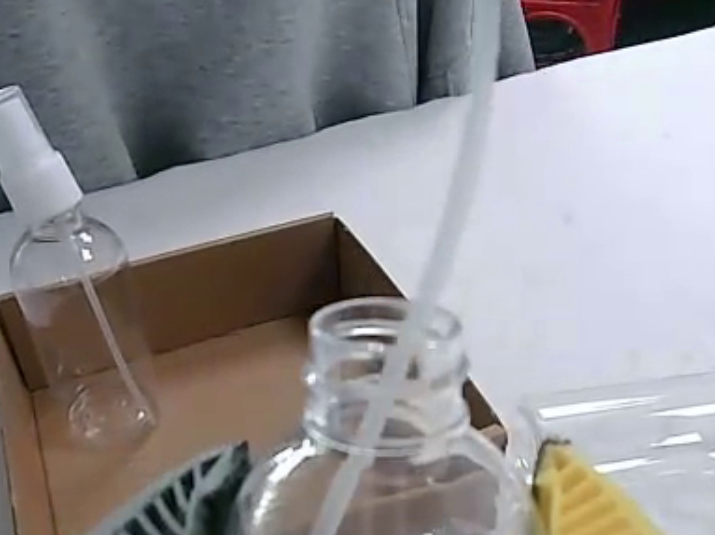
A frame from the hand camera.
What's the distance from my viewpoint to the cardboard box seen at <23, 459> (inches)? 13.8 in.
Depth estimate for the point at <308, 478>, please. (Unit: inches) It's about 4.3 in away.
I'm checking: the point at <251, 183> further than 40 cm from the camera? Yes
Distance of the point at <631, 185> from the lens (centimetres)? It's about 52.0 cm away.
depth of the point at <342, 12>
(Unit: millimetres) Approximately 575 mm.
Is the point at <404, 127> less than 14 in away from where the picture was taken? No
